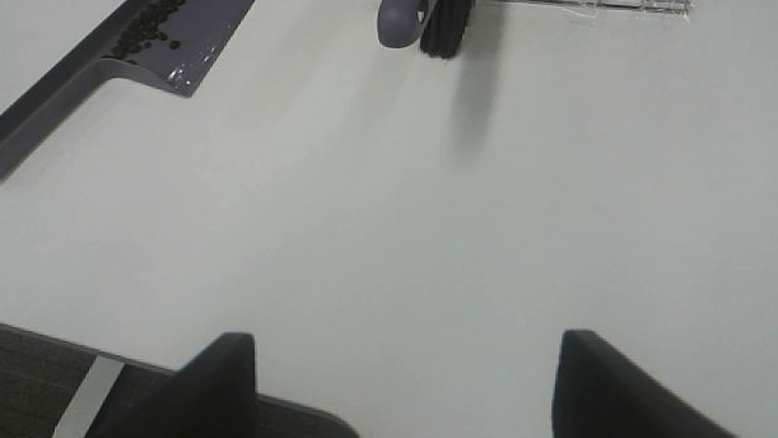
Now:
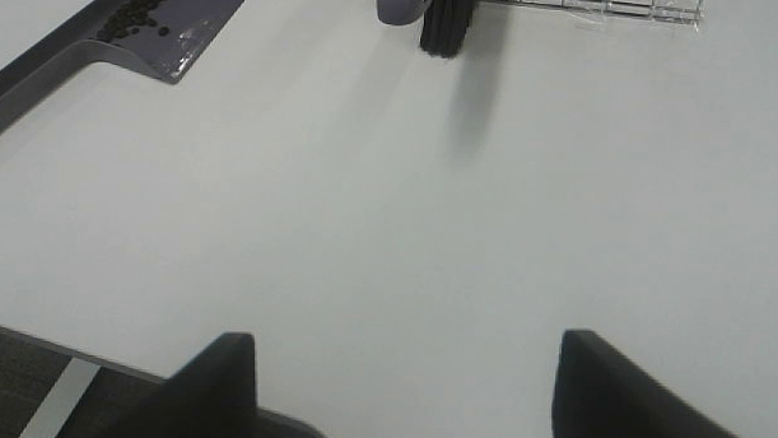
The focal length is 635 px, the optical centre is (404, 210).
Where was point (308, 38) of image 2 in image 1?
[313, 45]
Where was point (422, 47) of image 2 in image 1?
[422, 49]
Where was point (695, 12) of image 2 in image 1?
[685, 2]
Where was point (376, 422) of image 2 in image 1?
[394, 412]
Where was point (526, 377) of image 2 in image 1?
[529, 366]
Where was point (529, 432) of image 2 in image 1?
[533, 416]
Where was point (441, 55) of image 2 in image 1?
[440, 56]
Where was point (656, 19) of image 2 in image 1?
[647, 10]
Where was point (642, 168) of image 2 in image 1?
[634, 162]
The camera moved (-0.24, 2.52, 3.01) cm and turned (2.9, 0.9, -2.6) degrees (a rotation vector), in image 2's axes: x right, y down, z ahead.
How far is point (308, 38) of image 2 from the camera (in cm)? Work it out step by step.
Same point in image 1: (313, 45)
Lens distortion: small
With the camera's turn undone = (313, 45) rotated by (-2.9, -0.9, 2.6) degrees = (311, 74)
Disparity in y = 74 − 38 = 36 px
Pixels from centre = 74 − 210 = -136 px
Depth = (focal length × move down − pixels from centre × move ahead) / disparity = (635 × 2.52 − (-136) × 3.01) / 36 = (1600.2 − (-409.36)) / 36 = 2009.56 / 36 = 55.8 cm
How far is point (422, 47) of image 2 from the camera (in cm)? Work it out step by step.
Same point in image 1: (422, 49)
Lens distortion: small
With the camera's turn undone = (422, 49) rotated by (-2.9, -0.9, 2.6) degrees = (418, 84)
Disparity in y = 84 − 47 = 37 px
Pixels from centre = 84 − 210 = -126 px
Depth = (focal length × move down − pixels from centre × move ahead) / disparity = (635 × 2.52 − (-126) × 3.01) / 37 = (1600.2 − (-379.26)) / 37 = 1979.46 / 37 = 53.5 cm
